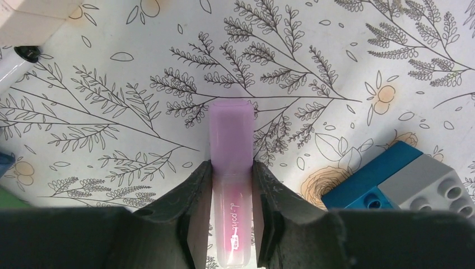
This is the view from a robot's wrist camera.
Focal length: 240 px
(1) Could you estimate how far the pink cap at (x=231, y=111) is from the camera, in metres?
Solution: 0.128m.
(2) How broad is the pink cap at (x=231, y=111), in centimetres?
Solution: 2.4cm.
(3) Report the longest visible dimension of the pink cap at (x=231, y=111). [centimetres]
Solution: 4.3cm.
